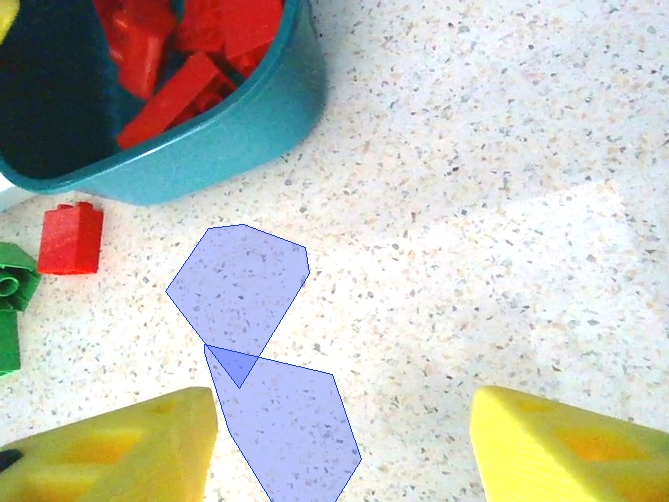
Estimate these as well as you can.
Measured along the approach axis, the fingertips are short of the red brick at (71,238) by 15 cm.
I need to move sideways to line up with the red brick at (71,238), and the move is 16 cm to the left.
